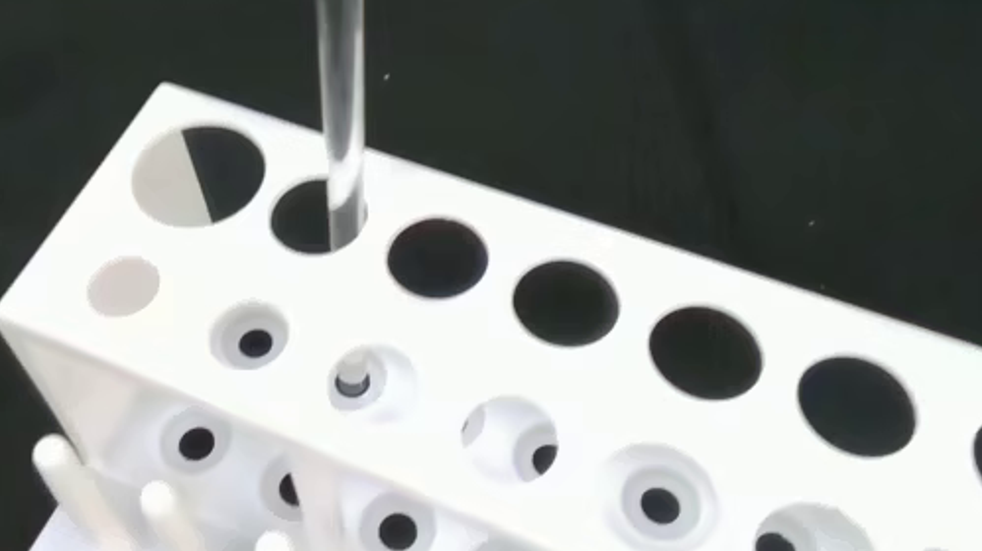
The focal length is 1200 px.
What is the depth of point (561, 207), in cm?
36.5
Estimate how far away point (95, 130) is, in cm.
39.7
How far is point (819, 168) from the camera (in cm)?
36.7
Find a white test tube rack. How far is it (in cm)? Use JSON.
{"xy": [601, 408], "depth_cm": 23.1}
